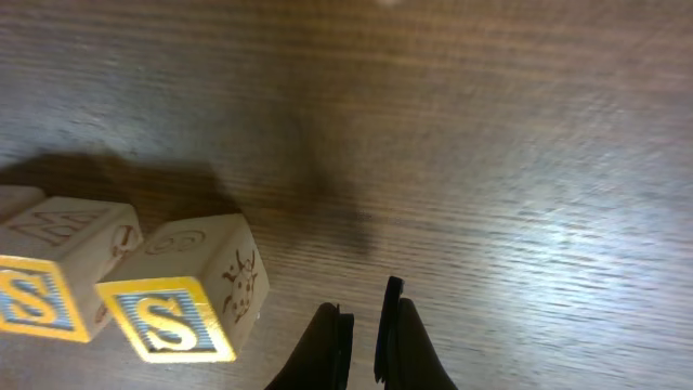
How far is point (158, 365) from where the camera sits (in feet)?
0.50

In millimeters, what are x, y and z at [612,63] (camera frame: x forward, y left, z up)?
(79, -61, 30)

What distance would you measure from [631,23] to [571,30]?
0.040 feet

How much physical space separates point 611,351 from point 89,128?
0.18m

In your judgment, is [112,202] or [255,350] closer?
[112,202]

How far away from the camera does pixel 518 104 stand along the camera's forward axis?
86 mm

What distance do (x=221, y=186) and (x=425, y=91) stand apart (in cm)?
6.5

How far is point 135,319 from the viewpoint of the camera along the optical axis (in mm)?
94

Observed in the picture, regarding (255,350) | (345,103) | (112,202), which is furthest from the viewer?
(255,350)

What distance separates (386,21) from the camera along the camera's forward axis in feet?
0.27

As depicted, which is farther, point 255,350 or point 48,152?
point 255,350

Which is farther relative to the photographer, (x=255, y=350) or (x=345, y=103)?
(x=255, y=350)

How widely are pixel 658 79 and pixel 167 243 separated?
0.13 meters

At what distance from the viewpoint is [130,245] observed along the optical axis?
0.11m

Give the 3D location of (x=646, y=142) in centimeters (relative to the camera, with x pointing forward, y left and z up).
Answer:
(8.6, -7.5, 1.3)

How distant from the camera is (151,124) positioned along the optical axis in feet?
0.33

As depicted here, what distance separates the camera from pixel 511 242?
10.3 centimetres

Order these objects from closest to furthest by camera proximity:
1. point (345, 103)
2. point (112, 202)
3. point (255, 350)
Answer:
point (345, 103)
point (112, 202)
point (255, 350)

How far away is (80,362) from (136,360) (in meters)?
0.03

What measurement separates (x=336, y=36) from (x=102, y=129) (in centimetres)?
7.5

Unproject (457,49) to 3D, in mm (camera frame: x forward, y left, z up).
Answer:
(82, -27, 34)

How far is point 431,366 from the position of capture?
6.3 cm

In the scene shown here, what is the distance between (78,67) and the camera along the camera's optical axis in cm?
9.6
